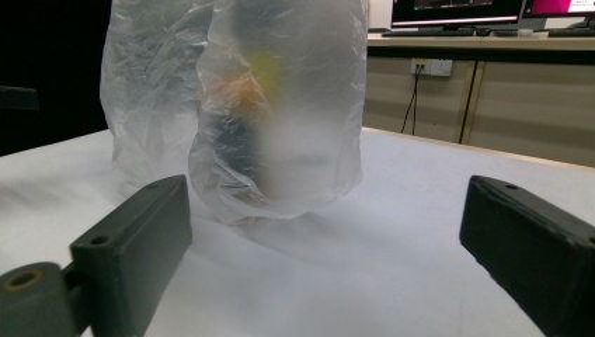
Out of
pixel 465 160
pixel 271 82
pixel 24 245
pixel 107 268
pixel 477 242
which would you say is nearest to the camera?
pixel 107 268

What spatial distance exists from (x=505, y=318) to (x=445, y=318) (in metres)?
0.038

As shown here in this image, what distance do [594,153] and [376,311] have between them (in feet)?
5.090

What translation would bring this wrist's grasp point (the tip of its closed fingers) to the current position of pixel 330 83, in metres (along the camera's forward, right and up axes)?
(0.082, 0.012, 0.060)

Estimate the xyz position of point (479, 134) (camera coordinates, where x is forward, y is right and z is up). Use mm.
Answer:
(1444, 867, 162)

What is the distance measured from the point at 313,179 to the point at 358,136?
44 mm

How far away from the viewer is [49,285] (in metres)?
0.052

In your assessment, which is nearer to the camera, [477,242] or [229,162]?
[477,242]

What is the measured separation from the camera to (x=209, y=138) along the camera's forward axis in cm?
20.7

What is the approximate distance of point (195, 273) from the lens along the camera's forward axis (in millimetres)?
241

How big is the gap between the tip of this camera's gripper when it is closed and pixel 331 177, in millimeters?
109

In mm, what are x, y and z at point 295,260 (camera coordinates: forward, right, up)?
(249, -1, -75)

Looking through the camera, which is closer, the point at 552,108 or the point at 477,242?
the point at 477,242

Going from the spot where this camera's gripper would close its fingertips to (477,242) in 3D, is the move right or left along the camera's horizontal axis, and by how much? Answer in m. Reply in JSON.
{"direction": "right", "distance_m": 0.043}

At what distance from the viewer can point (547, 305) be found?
0.066 m

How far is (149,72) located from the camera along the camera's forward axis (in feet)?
0.918

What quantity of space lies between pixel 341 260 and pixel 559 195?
9.97 inches

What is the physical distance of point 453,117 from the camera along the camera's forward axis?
149.4 centimetres

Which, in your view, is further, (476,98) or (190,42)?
(476,98)

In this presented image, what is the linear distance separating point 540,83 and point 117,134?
5.016 feet

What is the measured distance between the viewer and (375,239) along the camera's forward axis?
27.1cm

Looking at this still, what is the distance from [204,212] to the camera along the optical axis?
0.311m

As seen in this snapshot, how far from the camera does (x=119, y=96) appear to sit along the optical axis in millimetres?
311

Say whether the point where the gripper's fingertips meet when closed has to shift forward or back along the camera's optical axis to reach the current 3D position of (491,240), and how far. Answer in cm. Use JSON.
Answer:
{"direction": "back", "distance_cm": 3.1}

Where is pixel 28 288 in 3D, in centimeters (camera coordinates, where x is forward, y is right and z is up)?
(5.1, -4.5, -2.0)

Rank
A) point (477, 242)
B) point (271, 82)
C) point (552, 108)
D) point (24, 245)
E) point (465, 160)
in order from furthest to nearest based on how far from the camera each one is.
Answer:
point (552, 108) → point (465, 160) → point (24, 245) → point (271, 82) → point (477, 242)

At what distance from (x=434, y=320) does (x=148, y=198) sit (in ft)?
0.636
